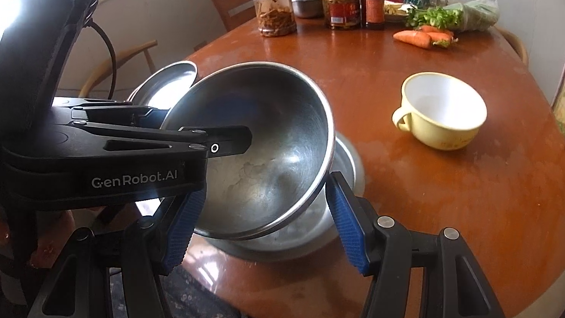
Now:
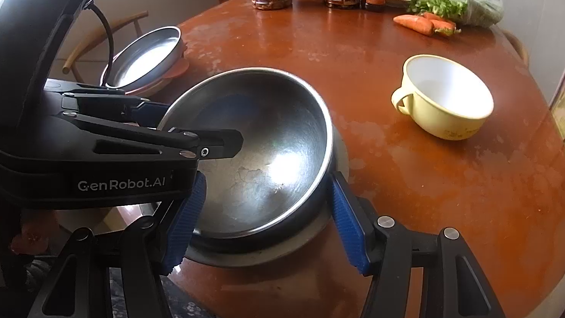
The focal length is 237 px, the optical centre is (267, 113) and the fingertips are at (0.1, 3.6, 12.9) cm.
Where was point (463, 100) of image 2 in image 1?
[459, 111]
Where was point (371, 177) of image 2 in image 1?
[377, 190]
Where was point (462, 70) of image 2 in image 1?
[457, 83]
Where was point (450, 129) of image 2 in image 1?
[446, 141]
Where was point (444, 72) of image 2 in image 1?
[440, 87]
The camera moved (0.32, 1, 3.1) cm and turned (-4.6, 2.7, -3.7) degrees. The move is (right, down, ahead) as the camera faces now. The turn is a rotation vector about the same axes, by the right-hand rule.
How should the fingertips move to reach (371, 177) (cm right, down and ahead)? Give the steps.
Match in image 1: (377, 190)
Lens distortion: too large to triangulate
Depth ≈ 18.0 cm
Right of the camera ≈ 8.8 cm
Down from the camera ≈ 5.4 cm
Offset = (right, down, depth) − fingertips = (8.8, 5.4, 18.0) − (0.1, 3.6, 12.9) = (8.7, 1.8, 5.1) cm
Between the fingers? no
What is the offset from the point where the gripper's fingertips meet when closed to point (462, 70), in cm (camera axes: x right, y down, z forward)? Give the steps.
Match in image 1: (457, 83)
Lens distortion: too large to triangulate
Depth ≈ 20.9 cm
Right of the camera ≈ 23.6 cm
Down from the camera ≈ -5.1 cm
Offset = (right, down, depth) − fingertips = (23.6, -5.1, 20.9) − (0.1, 3.6, 12.9) = (23.5, -8.7, 8.0) cm
Between the fingers? no
